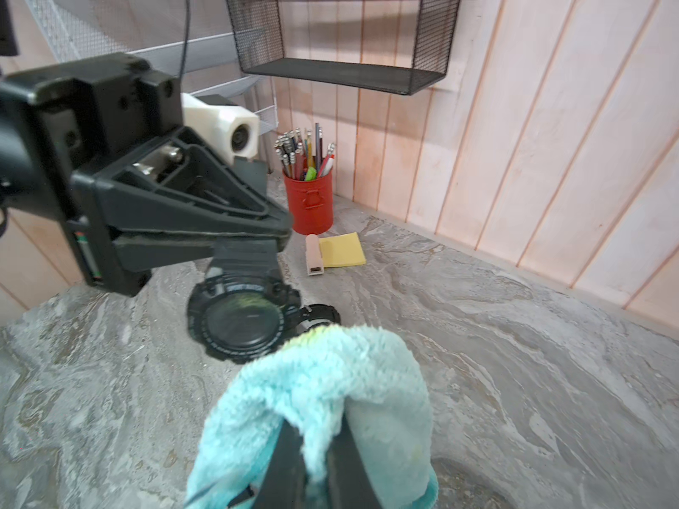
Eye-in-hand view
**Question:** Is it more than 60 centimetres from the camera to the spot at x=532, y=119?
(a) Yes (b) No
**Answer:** b

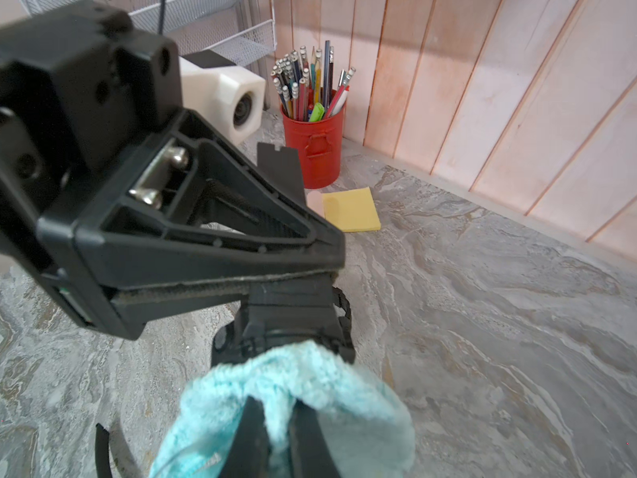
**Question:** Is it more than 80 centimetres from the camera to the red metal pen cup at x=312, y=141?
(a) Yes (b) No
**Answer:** b

